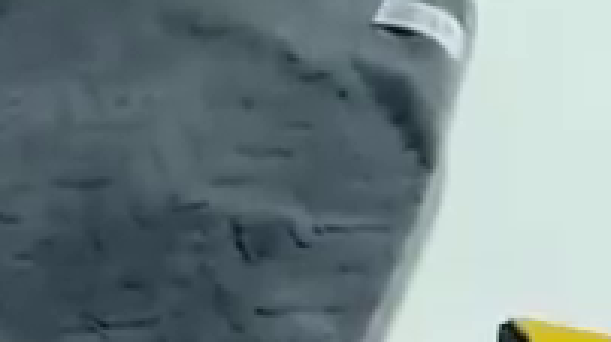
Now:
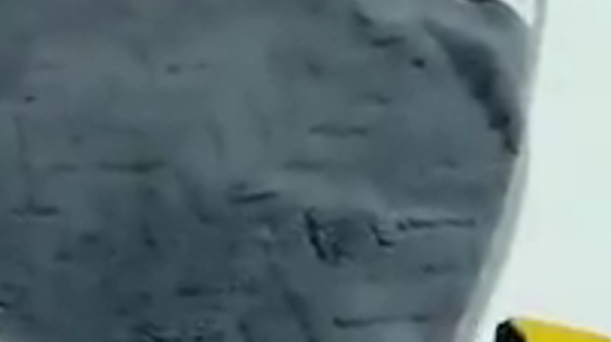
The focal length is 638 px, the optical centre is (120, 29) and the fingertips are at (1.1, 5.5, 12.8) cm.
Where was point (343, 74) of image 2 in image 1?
[272, 104]
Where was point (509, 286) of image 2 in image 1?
[420, 282]
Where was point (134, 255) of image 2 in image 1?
[84, 256]
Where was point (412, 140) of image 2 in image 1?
[332, 159]
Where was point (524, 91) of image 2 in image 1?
[442, 115]
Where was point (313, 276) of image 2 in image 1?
[237, 273]
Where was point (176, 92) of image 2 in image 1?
[123, 121]
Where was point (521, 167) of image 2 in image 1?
[437, 181]
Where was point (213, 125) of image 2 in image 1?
[154, 148]
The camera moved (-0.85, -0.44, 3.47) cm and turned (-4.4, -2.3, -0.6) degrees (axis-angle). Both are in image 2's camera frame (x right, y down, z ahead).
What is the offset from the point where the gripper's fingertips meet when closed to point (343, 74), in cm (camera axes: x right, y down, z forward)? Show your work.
Match in image 1: (272, 104)
Lens distortion: too large to triangulate
Estimated depth ≈ 22.2 cm
Right of the camera ≈ 8.1 cm
Down from the camera ≈ 1.6 cm
Offset = (right, down, depth) - fingertips = (8.1, 1.6, 22.2) - (1.1, 5.5, 12.8) = (7.0, -3.9, 9.4) cm
Between the fingers? no
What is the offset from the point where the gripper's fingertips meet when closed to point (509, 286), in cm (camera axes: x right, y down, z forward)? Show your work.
Match in image 1: (420, 282)
Lens distortion: too large to triangulate
Estimated depth ≈ 16.1 cm
Right of the camera ≈ 12.2 cm
Down from the camera ≈ 8.0 cm
Offset = (right, down, depth) - fingertips = (12.2, 8.0, 16.1) - (1.1, 5.5, 12.8) = (11.1, 2.5, 3.3) cm
Between the fingers? no
